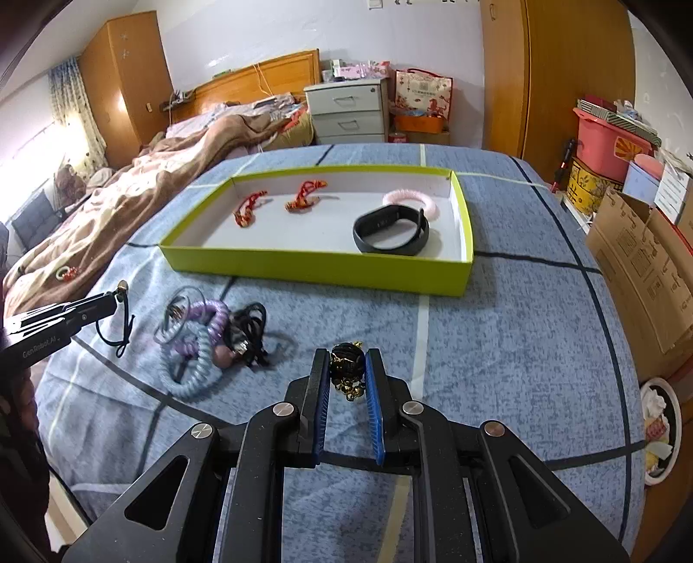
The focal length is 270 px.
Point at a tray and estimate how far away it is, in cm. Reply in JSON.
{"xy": [273, 257], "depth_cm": 18.3}
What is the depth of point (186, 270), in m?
0.23
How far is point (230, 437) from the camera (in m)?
0.07
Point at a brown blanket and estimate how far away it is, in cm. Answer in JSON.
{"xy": [195, 157], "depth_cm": 79.7}
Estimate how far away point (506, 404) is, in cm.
11.8
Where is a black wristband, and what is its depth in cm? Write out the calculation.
Pixel: (383, 218)
Edges: (353, 226), (428, 232)
Apparent size = √((428 − 353)² + (232 − 226)²) = 75 px
Physical size ≈ 6.0 cm
Distance from the camera = focal length × physical size / apparent size = 270 × 6.0 / 75 = 21.6 cm
